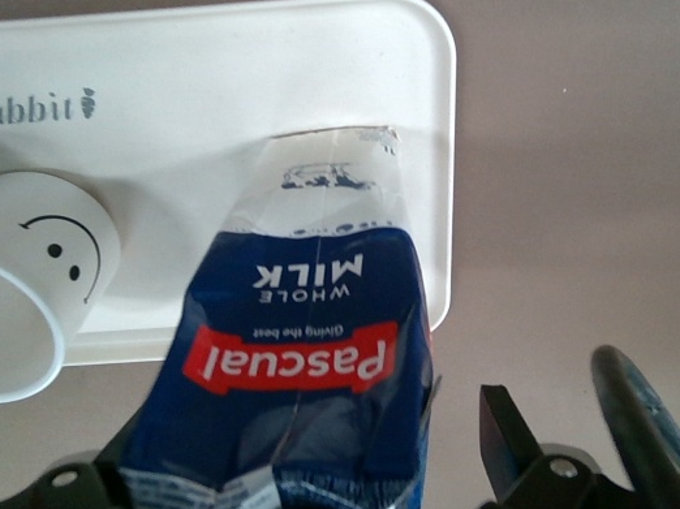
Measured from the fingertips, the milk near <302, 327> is 0.05 m away.
